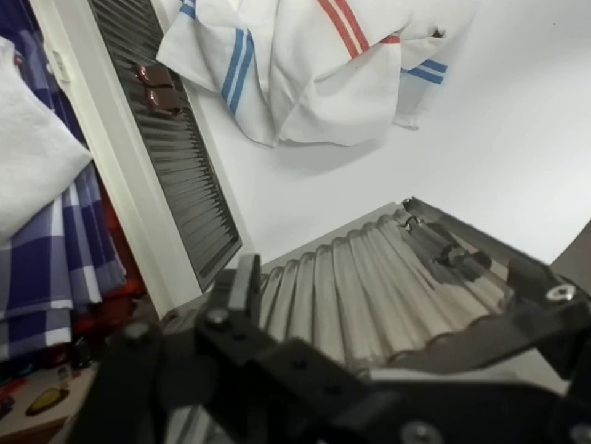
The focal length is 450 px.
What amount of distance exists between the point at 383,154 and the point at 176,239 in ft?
1.138

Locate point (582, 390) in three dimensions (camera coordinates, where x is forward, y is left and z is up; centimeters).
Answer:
(8.5, -5.4, -3.2)

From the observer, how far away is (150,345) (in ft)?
0.338

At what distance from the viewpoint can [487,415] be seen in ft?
0.286

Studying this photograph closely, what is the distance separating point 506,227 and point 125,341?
0.609 meters

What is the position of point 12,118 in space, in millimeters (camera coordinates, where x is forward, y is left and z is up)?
(261, 163, 60)

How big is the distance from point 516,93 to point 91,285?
557mm

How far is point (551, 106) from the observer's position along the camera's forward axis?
23.16 inches

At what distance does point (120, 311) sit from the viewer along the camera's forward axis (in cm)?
29.1

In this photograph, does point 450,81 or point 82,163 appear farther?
point 450,81

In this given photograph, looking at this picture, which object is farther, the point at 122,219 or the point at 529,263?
the point at 122,219

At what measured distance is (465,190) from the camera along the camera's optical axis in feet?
2.013

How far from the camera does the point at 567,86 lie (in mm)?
583

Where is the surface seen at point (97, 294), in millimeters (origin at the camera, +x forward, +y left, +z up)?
(276, 121, -44)

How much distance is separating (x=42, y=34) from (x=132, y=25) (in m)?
0.184

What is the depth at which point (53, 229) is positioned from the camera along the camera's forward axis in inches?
10.90

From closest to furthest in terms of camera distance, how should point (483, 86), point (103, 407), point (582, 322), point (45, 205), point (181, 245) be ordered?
point (103, 407)
point (582, 322)
point (45, 205)
point (181, 245)
point (483, 86)

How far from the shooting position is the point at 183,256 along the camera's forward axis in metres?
0.366

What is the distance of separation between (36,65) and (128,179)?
0.093 metres

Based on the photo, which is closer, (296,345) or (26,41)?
(296,345)

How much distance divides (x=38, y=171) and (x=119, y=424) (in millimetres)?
234

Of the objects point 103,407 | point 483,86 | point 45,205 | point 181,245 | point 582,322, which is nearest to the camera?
point 103,407

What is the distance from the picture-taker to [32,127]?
0.266 metres
